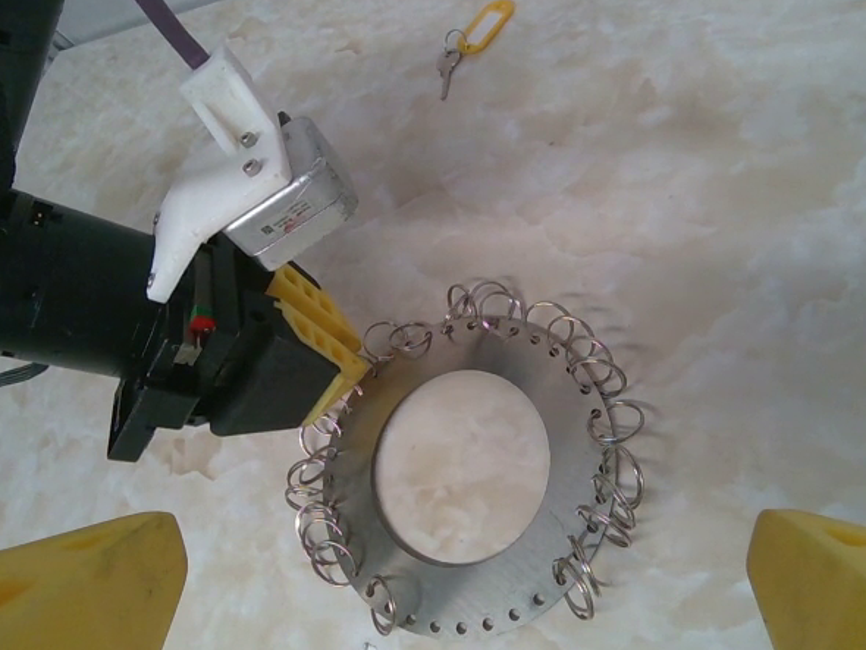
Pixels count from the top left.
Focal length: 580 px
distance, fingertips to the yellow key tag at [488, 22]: 0.366m
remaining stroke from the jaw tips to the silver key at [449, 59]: 0.349m
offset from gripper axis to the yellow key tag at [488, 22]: Right 0.017m / up 0.085m
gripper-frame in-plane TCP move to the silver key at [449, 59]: Left 0.008m / up 0.063m
